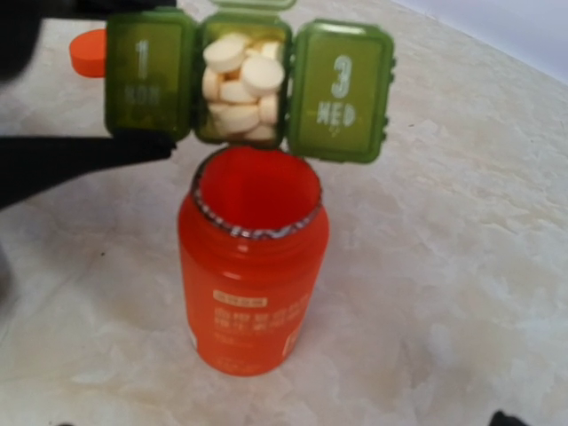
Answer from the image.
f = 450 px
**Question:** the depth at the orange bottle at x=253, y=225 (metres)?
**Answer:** 0.134m.

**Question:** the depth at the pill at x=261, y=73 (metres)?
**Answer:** 0.127m.

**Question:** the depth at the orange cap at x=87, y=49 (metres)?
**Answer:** 0.335m.

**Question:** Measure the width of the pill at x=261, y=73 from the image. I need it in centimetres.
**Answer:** 1.2cm wide.

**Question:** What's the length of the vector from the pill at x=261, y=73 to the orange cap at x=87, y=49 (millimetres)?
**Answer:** Roughly 272mm.

